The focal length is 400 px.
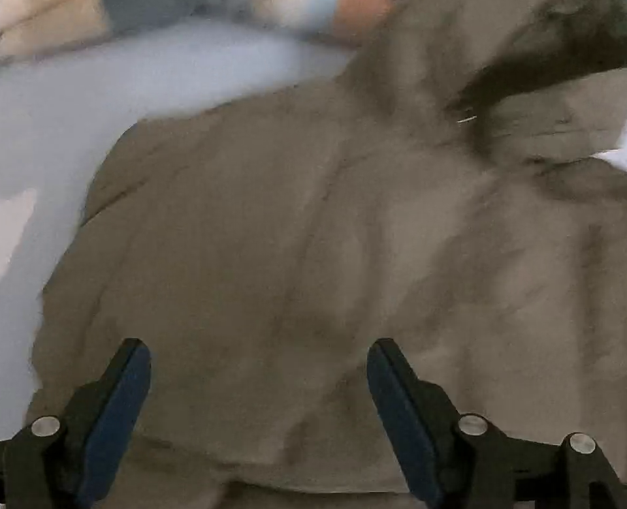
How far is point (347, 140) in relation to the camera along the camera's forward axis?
26.9 centimetres

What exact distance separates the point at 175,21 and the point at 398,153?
0.357 metres

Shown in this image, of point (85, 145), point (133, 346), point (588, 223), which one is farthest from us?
point (85, 145)

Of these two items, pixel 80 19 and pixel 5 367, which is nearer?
pixel 5 367

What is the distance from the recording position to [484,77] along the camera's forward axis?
1.014 ft

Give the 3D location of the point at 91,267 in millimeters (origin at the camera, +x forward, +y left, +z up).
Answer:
(179, 110, -8)

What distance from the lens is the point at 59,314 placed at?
16.4 cm

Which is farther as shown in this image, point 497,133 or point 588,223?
point 497,133

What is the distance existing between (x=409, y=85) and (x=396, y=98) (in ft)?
0.050

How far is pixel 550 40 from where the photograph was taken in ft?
1.097

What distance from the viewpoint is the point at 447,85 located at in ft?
0.952

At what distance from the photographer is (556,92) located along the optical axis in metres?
0.284

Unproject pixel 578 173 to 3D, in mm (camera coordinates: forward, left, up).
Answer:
(306, -248, 70)

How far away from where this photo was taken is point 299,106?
11.34 inches

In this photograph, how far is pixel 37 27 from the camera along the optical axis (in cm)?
35.5

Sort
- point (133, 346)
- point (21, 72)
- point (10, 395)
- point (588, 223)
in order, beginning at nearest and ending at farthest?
1. point (133, 346)
2. point (10, 395)
3. point (588, 223)
4. point (21, 72)

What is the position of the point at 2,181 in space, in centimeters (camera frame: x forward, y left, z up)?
(26.7, 26.7, 6.3)

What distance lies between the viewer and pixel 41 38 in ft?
1.207

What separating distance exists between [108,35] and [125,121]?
0.193m

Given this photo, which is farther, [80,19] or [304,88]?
[80,19]

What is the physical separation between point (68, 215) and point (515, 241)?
31.7cm

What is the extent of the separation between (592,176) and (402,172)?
0.693 feet

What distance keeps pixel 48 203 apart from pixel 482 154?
13.57 inches
